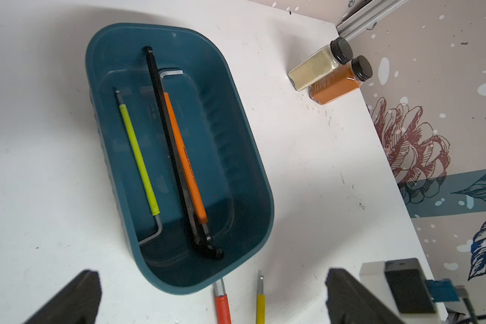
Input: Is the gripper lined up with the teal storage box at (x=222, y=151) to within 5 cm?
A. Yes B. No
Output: B. No
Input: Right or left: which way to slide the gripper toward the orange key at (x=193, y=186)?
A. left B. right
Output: A. left
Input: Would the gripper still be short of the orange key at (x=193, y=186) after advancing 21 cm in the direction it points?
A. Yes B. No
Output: B. No
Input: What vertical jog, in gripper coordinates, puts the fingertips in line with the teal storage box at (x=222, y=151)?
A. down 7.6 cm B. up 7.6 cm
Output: A. down 7.6 cm
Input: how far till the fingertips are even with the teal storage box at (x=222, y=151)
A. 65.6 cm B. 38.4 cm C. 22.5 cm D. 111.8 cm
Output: C. 22.5 cm
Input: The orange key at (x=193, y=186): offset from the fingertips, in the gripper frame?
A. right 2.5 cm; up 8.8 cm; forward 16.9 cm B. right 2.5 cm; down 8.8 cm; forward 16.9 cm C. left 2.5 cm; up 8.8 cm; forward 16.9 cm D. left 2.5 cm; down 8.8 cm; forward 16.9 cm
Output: D. left 2.5 cm; down 8.8 cm; forward 16.9 cm
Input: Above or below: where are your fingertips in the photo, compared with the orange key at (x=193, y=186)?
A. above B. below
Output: B. below
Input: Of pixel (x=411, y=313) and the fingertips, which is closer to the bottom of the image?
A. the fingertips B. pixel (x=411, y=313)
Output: B. pixel (x=411, y=313)
